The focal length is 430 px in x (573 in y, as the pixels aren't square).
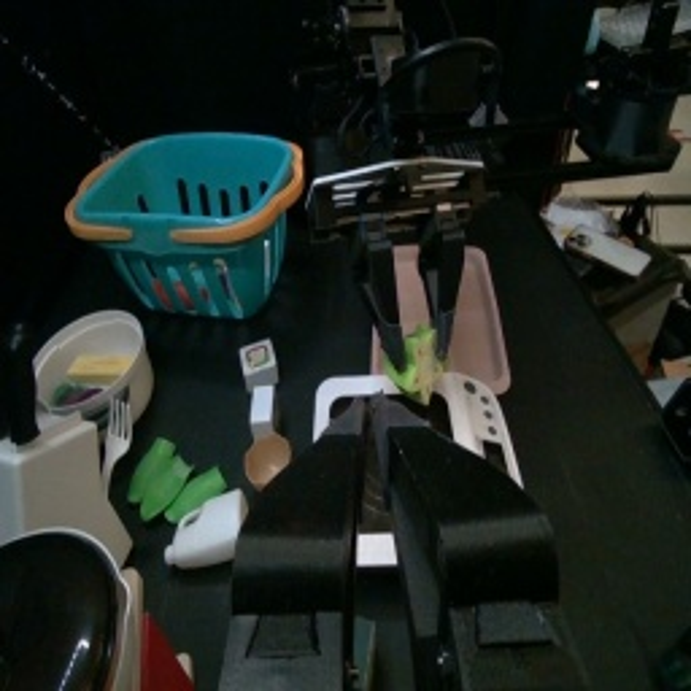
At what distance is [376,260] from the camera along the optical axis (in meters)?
0.28
